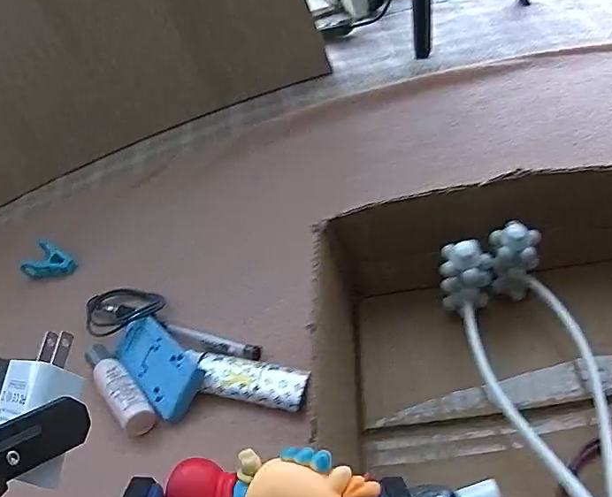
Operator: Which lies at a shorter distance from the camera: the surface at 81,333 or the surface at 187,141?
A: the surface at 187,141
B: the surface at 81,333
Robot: B
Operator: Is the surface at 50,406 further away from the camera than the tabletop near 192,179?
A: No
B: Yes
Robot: A
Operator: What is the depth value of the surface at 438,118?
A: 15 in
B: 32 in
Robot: A
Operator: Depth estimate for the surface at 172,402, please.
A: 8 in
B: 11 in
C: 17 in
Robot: B
